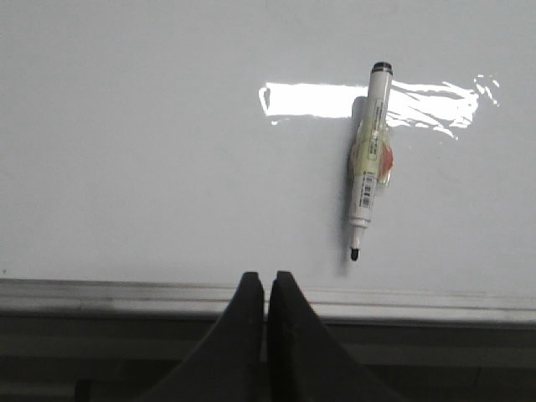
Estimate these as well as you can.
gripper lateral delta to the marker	right 7.0 cm
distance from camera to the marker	28.1 cm
